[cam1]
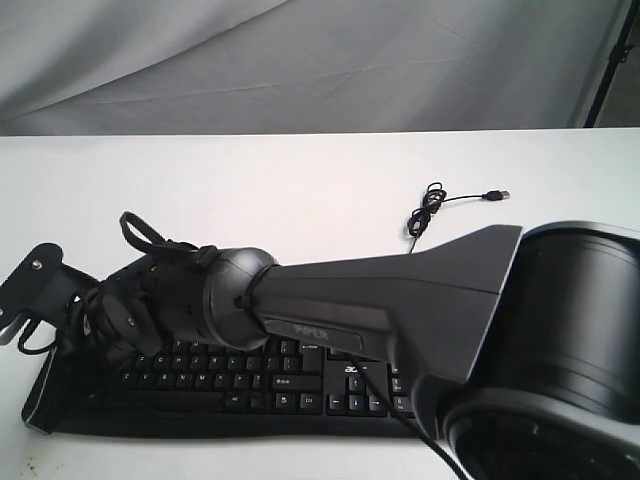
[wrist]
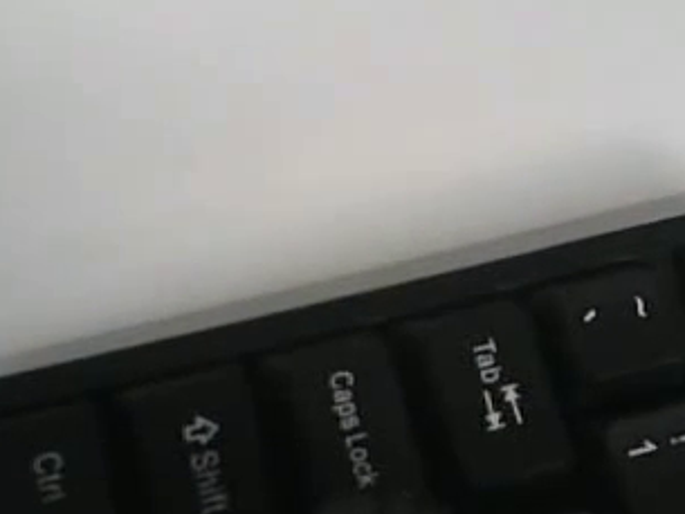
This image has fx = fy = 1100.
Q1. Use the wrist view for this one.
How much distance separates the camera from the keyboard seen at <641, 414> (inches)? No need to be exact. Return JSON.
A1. {"value_in": 6}

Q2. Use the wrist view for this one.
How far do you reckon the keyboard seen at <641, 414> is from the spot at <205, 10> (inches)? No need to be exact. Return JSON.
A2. {"value_in": 4}

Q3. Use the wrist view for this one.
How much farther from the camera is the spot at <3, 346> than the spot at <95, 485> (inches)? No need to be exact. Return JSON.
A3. {"value_in": 1}

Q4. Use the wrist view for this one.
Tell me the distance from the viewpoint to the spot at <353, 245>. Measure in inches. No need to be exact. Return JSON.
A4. {"value_in": 7}

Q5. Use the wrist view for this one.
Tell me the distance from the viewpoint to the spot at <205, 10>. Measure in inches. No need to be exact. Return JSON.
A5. {"value_in": 7}

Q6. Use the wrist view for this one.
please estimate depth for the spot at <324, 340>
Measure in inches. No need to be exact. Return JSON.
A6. {"value_in": 6}

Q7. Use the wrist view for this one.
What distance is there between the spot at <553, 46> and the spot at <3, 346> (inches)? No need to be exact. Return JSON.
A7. {"value_in": 4}

